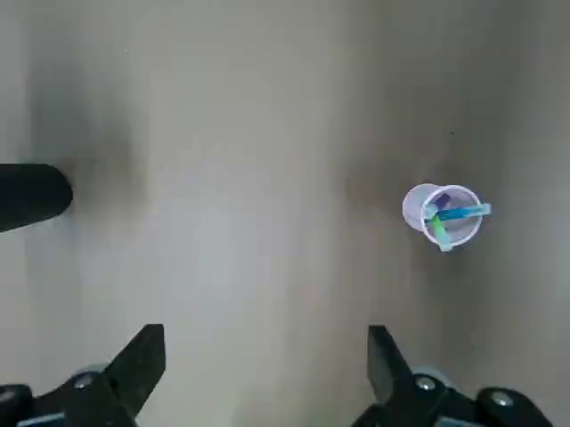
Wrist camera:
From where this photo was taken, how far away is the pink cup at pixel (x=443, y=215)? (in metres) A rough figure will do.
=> Maybe 0.53 metres.
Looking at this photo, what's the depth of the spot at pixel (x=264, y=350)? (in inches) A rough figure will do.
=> It's 25 inches away.
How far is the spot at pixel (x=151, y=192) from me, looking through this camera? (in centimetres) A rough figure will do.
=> About 59 centimetres.
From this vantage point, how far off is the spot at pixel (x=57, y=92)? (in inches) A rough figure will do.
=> It's about 22 inches away.
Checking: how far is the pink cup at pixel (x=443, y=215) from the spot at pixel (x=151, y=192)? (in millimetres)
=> Close to 478 millimetres.
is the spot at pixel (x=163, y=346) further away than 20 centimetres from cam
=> No.
